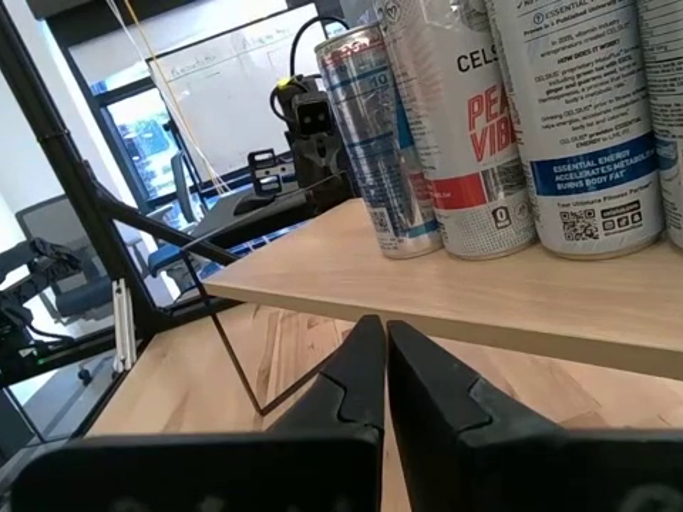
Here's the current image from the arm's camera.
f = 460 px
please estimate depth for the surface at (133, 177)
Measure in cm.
around 369.6 cm
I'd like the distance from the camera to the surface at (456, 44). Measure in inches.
around 8.2 in
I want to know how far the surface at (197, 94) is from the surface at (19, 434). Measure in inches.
around 97.1 in
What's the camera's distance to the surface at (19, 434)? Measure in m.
around 2.511 m
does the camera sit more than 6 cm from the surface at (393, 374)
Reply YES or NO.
YES
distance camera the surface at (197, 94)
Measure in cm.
around 346.3 cm
